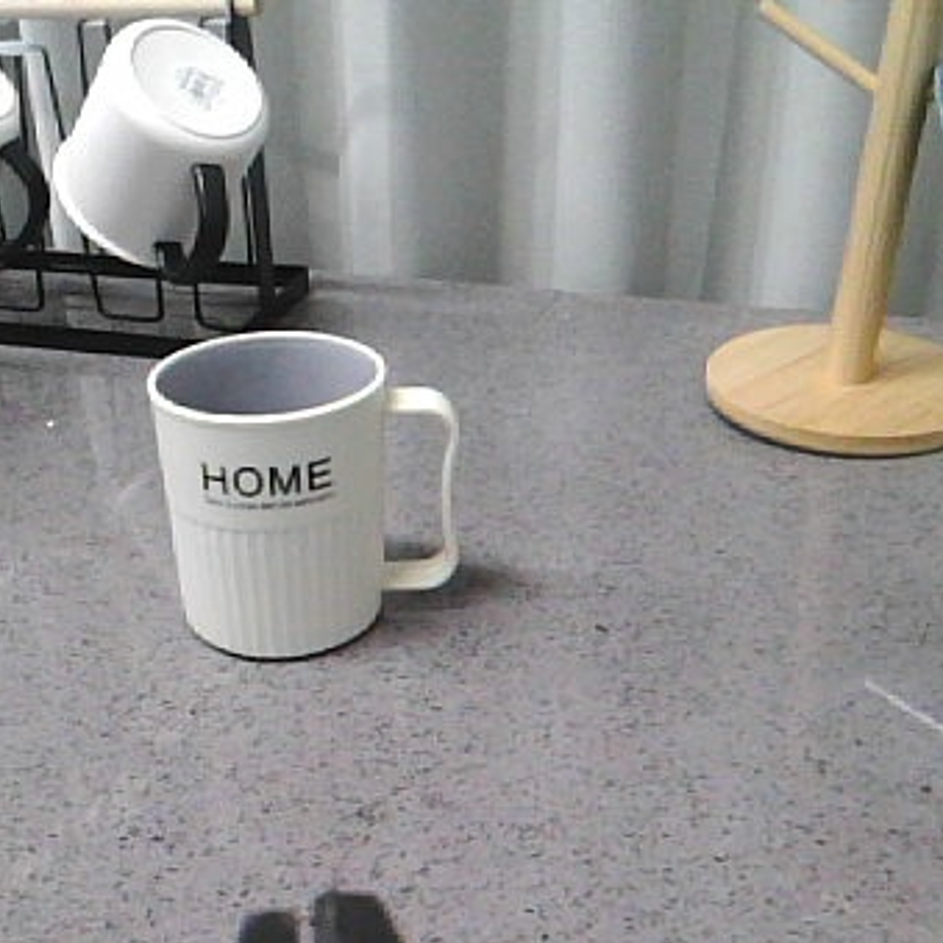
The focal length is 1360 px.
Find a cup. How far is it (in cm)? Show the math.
Pixel: (243, 388)
Edge pixels: (291, 332), (340, 642)
Span in pixels = √((340 − 291)² + (642 − 332)²) = 314 px
Physical span ≈ 10.9 cm
Depth = focal length × physical span ÷ span in pixels = 1360 × 10.9 ÷ 314 = 47.2 cm
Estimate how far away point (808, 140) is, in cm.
67.7
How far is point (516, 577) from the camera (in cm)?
51.3
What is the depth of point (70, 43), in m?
0.782
